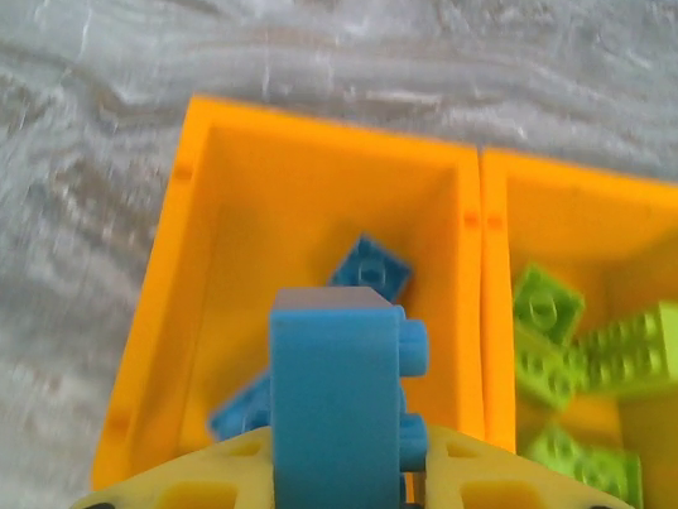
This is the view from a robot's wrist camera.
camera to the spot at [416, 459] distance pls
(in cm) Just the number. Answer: 7.4
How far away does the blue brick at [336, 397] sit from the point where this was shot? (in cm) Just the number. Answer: 7.1
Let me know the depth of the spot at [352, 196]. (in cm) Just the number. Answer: 23.0
